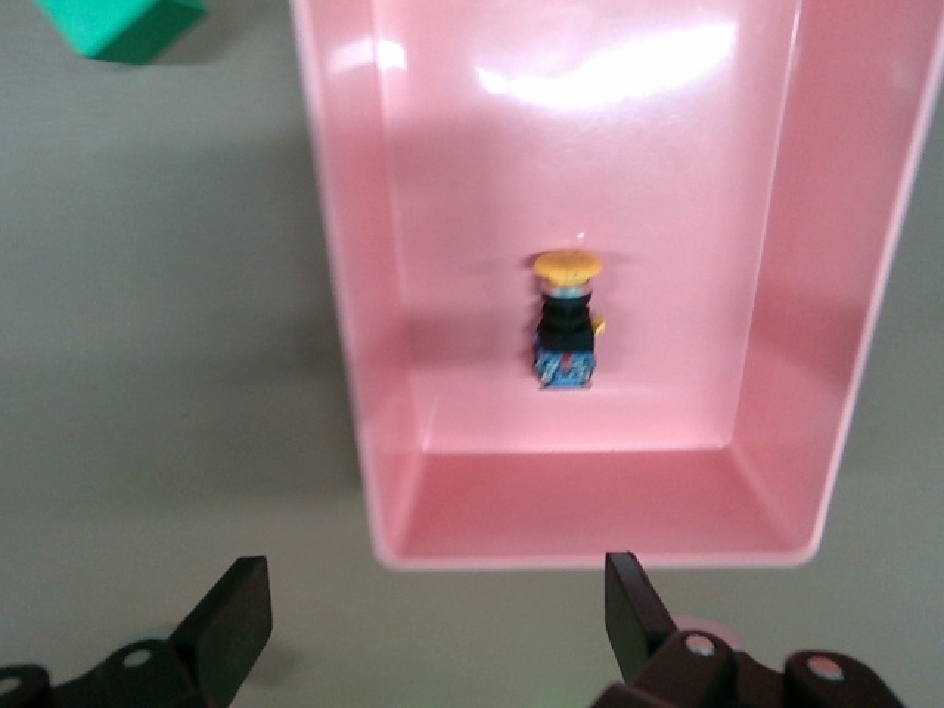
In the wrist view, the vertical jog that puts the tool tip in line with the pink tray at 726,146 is 0.158 m up.
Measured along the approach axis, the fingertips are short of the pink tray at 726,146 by 0.172 m.
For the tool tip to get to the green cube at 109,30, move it 0.159 m left, 0.199 m up and 0.126 m forward.
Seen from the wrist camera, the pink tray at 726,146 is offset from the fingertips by 0.153 m right.
